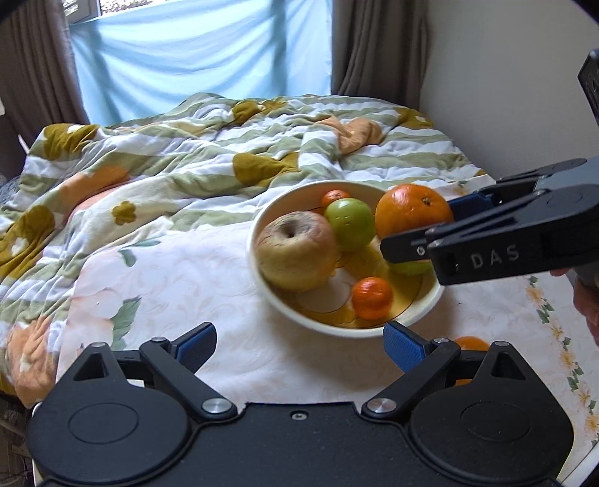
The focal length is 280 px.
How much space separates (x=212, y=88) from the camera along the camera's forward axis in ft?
3.727

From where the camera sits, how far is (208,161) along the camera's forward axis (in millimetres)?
665

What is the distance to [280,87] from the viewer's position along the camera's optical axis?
1224 millimetres

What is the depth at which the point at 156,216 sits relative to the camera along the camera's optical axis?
0.592 m

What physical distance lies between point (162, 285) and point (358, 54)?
1.279m

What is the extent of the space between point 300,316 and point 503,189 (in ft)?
0.586

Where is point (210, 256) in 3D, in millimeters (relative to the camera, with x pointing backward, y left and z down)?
(-292, 96, -6)

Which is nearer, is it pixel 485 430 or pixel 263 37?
pixel 485 430

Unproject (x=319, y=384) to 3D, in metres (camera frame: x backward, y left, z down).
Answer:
(-0.208, -0.015, 0.097)

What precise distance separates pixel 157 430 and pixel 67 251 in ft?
2.390

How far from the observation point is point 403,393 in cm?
6.5

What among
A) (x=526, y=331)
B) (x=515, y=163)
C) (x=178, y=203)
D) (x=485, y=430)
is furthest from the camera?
(x=515, y=163)

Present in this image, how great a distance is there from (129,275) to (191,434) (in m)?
0.280

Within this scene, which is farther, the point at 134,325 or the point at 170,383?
the point at 134,325

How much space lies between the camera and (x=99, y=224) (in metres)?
0.535

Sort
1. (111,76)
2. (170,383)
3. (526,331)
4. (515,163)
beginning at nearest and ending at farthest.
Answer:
(170,383) → (526,331) → (515,163) → (111,76)

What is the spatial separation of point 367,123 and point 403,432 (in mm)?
928

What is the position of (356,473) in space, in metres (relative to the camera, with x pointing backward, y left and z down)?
(-0.041, -0.011, 0.040)

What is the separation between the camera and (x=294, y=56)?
1.110 m

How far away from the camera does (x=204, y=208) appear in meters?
0.613

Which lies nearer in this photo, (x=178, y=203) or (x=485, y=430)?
(x=485, y=430)

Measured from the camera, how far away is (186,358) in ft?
0.354

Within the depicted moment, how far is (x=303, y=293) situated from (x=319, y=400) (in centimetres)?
9.7
